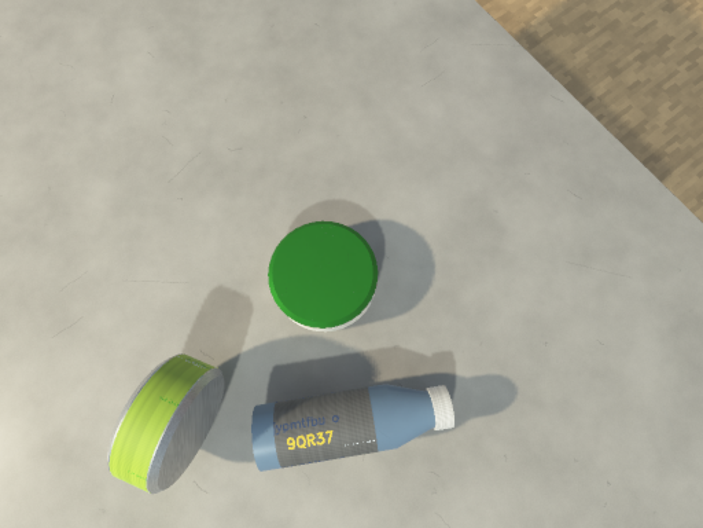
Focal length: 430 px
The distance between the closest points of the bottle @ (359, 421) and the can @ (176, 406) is 0.028 m.
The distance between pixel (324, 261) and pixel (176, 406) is 0.140 m.
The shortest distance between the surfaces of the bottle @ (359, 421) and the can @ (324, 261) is 0.046 m.
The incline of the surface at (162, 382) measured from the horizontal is 37°.
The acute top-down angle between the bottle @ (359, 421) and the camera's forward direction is 82°.
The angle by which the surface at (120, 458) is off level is 31°.
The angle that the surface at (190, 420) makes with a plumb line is 0°.
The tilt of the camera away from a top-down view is 14°.
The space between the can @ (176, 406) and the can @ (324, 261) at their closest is 0.060 m.
